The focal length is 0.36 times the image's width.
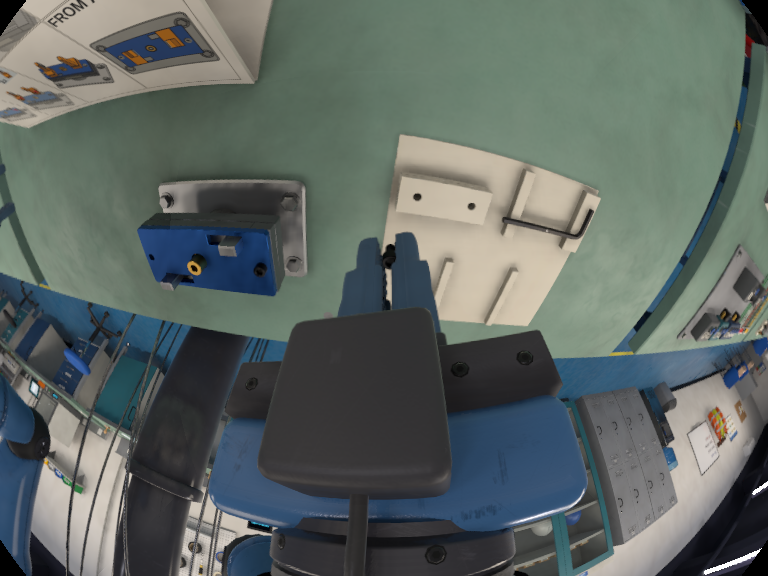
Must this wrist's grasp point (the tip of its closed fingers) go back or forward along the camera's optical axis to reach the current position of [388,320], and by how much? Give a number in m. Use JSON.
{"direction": "back", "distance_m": 0.102}

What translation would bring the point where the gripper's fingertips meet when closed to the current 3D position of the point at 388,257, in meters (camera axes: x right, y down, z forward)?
(-0.001, 0.002, -0.007)

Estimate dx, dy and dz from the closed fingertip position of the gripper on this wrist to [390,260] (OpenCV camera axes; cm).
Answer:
(0.0, 0.3, -0.2)

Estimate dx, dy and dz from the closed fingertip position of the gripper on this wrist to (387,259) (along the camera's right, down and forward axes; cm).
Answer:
(-0.2, 0.3, -0.6)

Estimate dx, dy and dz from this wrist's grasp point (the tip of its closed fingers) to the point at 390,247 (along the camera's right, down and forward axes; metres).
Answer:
(0.000, -0.005, 0.003)

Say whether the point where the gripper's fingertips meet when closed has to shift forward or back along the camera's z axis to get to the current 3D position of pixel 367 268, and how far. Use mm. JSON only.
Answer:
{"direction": "back", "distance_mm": 31}

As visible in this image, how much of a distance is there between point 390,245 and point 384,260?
0.015m

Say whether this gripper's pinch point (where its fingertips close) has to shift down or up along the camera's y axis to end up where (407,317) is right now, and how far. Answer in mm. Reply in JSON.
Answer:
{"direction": "down", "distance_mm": 24}

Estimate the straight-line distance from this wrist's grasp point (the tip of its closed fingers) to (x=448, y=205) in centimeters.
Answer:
8.4

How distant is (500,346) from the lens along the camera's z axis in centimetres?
6.9

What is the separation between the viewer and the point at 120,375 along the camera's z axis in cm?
159.8

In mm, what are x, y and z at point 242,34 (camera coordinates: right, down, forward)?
(-105, -188, 124)

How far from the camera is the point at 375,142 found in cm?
19.2

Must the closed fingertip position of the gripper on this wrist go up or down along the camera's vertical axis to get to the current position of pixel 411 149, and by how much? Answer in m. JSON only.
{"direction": "up", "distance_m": 0.088}

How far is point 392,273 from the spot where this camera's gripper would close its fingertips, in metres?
0.037

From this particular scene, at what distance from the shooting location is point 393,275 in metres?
0.120

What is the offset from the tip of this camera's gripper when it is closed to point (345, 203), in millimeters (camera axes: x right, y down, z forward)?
(-36, -53, 68)

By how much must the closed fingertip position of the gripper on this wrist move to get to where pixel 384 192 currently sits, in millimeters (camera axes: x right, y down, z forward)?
(-3, -60, 62)
